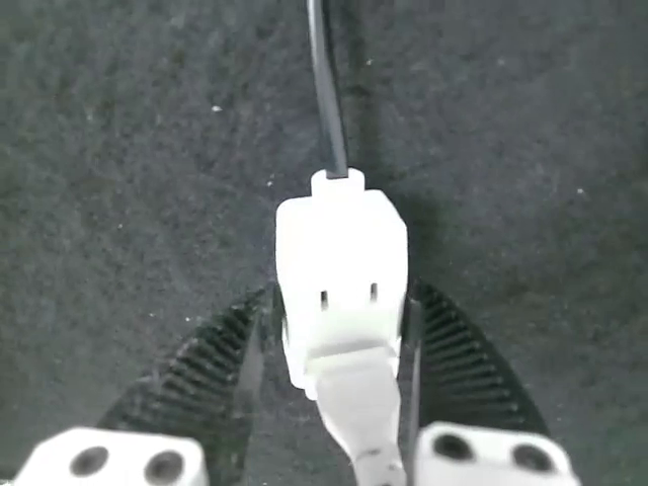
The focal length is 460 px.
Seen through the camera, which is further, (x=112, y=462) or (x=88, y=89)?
(x=88, y=89)

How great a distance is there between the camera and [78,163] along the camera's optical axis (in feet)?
0.40

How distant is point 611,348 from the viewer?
137 mm

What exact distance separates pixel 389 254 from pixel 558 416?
9.8 cm

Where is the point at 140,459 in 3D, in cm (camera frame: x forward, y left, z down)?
(7.3, 2.8, 3.5)

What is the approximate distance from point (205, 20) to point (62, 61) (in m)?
0.04

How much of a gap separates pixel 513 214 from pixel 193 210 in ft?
0.28

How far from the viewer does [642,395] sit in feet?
0.48

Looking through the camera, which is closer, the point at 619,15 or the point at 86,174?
the point at 619,15

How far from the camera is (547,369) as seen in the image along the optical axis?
0.14m

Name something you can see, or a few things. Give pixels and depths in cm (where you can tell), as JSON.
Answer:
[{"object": "white block", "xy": [342, 238], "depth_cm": 10.5}, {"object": "black cable", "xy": [324, 81]}]

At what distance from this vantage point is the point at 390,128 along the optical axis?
10.8 centimetres

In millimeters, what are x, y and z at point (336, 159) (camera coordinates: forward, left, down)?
(103, -4, -17)

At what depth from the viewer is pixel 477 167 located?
111 mm

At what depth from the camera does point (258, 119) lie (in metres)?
0.11

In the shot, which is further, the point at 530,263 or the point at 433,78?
the point at 530,263

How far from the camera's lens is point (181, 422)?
83 mm

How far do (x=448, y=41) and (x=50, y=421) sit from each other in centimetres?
20.1
